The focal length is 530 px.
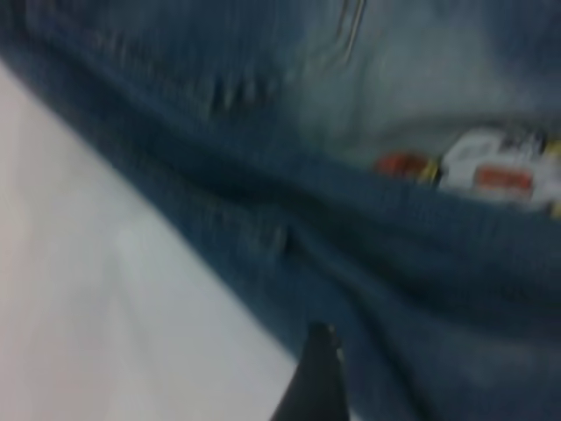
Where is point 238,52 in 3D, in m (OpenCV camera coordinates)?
(-0.016, -0.070, 0.230)

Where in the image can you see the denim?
(421, 264)

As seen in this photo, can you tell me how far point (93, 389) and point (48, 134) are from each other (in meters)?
0.137

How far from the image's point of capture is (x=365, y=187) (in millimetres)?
209

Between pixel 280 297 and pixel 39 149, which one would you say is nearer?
pixel 280 297

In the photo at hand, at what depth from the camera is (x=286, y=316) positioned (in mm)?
224

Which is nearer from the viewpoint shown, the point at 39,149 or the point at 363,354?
the point at 363,354

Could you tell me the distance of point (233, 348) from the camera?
23.9 centimetres

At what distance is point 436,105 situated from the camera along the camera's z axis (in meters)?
0.225

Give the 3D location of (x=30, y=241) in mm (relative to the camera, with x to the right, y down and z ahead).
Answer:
(-129, 14, 283)

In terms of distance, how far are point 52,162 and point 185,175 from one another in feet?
0.296

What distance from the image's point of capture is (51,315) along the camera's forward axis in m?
0.278

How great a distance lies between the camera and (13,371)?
0.924ft

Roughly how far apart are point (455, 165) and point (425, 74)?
4.0cm

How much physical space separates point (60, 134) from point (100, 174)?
0.037m

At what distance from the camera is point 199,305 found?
0.812 ft

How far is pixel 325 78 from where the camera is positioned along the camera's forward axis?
0.746ft
